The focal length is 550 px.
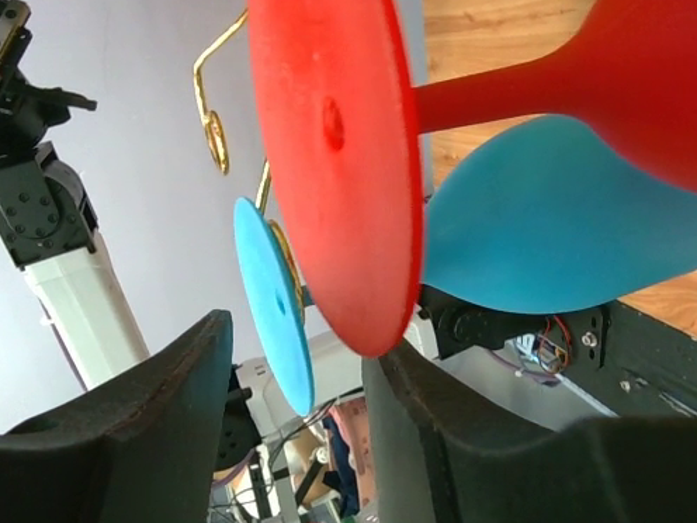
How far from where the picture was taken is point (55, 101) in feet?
1.26

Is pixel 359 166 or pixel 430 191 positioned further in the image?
pixel 430 191

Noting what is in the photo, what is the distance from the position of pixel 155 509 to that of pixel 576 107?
10.1cm

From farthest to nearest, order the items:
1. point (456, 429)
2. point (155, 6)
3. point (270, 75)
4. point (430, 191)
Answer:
point (430, 191), point (155, 6), point (270, 75), point (456, 429)

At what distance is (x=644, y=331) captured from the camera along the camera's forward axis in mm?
488

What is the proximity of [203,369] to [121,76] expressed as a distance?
675 mm

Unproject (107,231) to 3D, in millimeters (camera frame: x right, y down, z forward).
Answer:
(-333, -42, 738)

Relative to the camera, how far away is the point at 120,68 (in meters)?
0.67

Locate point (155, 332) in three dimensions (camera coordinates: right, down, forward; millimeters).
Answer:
(-292, 107, 811)

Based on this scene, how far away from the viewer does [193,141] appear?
0.74 meters

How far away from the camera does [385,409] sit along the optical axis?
3.83 inches

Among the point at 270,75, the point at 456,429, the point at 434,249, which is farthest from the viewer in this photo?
the point at 434,249

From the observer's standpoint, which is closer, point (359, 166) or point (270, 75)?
point (359, 166)

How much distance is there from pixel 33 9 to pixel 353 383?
569mm

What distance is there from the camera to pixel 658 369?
0.48m

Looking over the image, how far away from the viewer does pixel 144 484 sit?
0.243 feet

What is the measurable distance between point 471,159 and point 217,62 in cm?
58.8

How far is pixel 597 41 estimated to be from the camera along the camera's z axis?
0.338 ft

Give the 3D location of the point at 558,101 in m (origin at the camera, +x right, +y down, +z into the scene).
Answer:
(0.039, -0.029, 0.102)

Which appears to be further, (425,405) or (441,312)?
(441,312)

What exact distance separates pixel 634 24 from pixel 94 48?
0.70 meters

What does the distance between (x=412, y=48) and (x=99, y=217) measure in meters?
0.50

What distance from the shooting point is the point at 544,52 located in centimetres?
52.5
